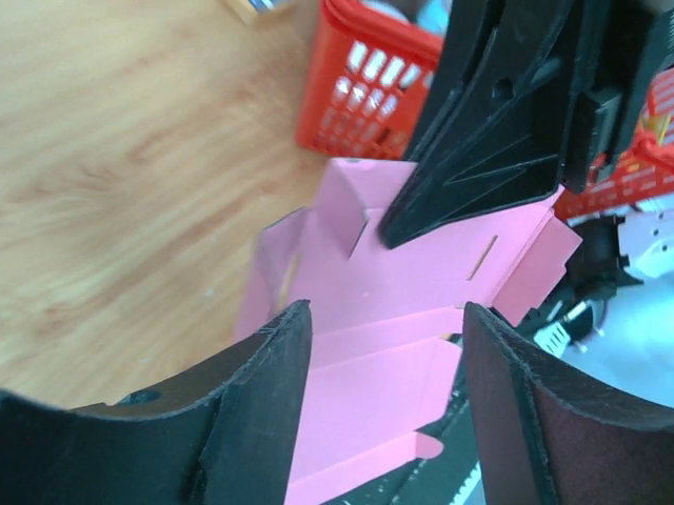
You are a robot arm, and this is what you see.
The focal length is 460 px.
the red basket at pixel [371, 110] L-R distance from jaws: left 0.7 inches
the red basket at pixel [371, 110] camera distance: 16.7 inches
